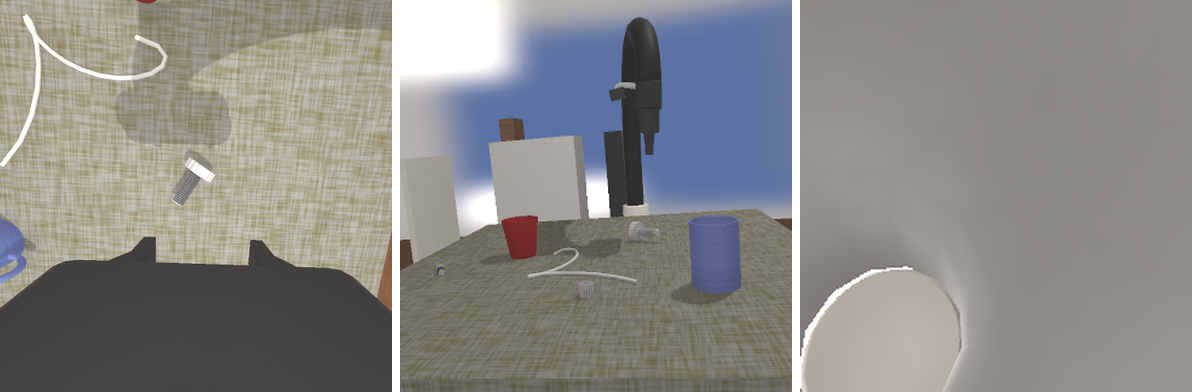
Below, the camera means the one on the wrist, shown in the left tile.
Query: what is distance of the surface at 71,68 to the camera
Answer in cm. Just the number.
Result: 31.2
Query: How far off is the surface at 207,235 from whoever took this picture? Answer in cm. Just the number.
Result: 35.7
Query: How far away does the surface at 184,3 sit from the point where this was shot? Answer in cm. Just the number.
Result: 29.3
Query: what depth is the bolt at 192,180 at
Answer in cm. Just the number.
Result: 30.9
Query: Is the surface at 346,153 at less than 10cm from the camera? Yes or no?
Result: No
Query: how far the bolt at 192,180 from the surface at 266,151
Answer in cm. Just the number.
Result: 13.1
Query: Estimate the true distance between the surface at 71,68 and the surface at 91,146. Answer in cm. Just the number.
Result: 11.5
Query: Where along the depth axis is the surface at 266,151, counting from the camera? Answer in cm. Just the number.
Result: 33.0
